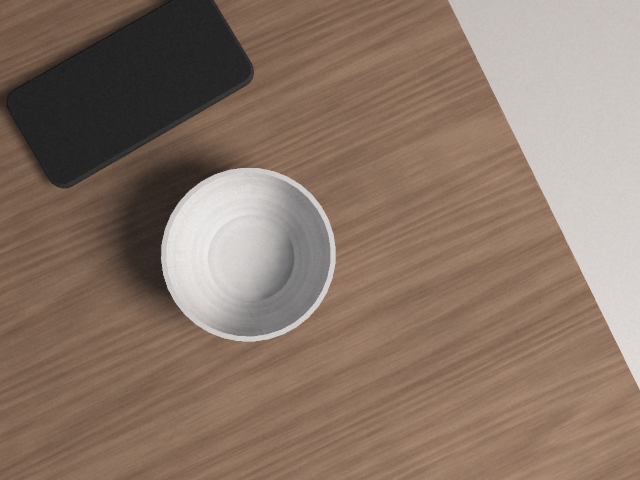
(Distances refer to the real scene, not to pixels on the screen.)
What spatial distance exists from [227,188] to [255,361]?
0.111 meters

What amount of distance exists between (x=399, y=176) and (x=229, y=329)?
148mm

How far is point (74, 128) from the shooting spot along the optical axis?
60.4cm

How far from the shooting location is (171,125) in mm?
607

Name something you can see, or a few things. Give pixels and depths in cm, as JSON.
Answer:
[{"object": "bowl", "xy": [248, 254], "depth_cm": 60.4}]

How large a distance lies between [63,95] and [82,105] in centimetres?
1.4

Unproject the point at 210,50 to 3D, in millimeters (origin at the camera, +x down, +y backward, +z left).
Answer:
(-121, -611, 70)

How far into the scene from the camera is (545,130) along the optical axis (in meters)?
1.587

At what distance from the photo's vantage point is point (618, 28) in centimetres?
160.5

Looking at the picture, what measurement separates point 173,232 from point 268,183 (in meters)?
0.065

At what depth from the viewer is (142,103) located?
0.606 m

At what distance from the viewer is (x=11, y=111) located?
1.980ft

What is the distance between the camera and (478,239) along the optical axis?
24.17 inches

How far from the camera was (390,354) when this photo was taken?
0.606 metres

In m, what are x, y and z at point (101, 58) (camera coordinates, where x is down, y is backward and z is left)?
(-0.116, -0.608, 0.139)
